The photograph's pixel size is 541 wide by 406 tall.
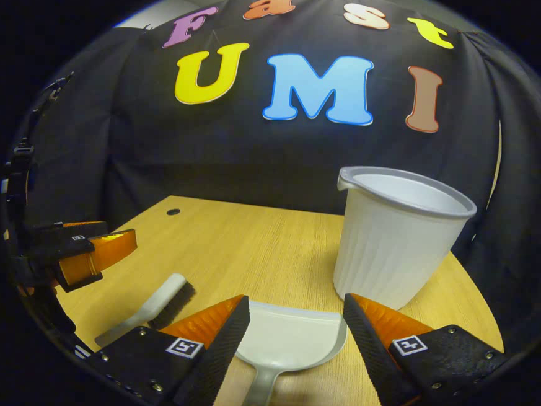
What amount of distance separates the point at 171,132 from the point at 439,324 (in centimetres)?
93.8

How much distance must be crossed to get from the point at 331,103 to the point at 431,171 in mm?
382

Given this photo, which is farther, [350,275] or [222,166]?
[222,166]

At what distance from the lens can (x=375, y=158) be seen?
1.656 ft

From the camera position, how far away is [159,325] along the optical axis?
228 mm

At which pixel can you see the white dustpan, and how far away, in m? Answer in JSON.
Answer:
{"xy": [287, 339], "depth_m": 0.229}

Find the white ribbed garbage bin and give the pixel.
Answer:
(399, 240)

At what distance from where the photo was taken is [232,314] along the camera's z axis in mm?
107

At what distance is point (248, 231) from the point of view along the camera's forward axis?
518mm

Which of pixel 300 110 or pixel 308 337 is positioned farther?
pixel 300 110

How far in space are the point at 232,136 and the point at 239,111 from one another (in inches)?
3.55

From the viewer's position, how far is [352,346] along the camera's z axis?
0.203m

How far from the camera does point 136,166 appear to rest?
68.4cm

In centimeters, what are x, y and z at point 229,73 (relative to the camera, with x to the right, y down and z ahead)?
(-14.0, -45.0, 47.6)

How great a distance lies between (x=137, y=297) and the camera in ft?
0.893

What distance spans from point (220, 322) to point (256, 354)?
0.633ft

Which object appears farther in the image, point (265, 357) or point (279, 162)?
point (279, 162)

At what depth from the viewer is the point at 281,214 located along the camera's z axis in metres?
0.619

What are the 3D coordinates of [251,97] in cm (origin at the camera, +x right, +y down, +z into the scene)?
(-6.4, -35.3, 50.6)
